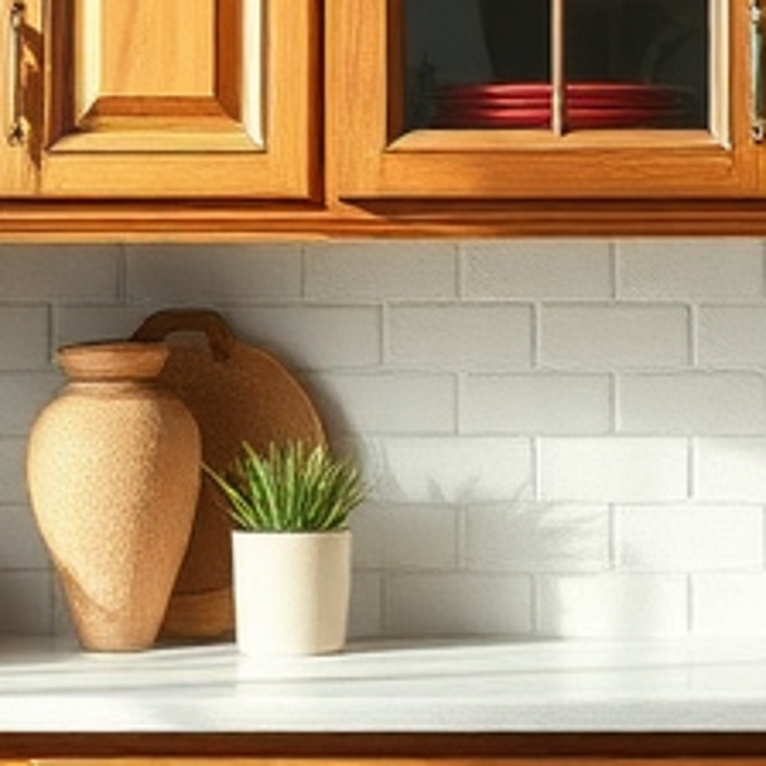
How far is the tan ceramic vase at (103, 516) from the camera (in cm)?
378.3
